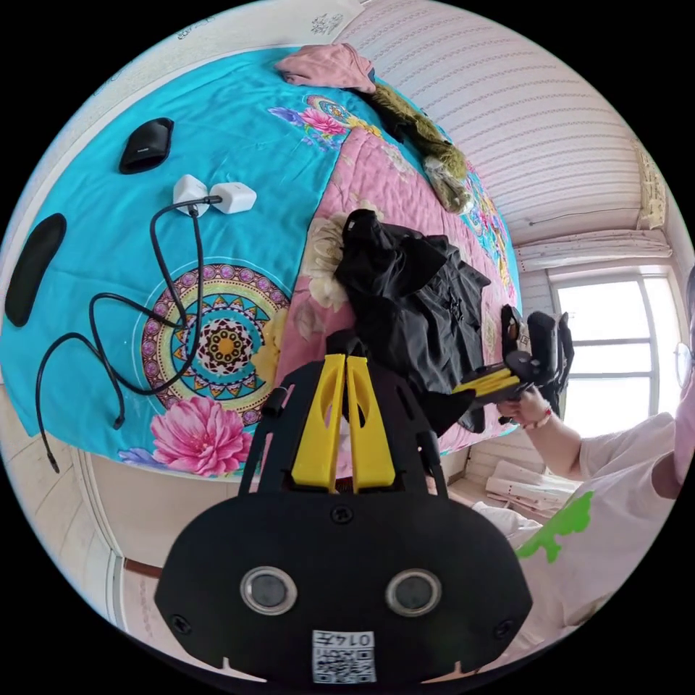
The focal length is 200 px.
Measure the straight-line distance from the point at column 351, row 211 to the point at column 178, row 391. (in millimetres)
approximately 351 millimetres
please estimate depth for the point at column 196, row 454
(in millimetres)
approximately 166 millimetres
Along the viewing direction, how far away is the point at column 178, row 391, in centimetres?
approximately 15.5 centimetres
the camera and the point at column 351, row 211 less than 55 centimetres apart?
yes
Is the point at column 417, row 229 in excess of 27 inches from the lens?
no
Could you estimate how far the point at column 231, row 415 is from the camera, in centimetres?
approximately 18.6 centimetres
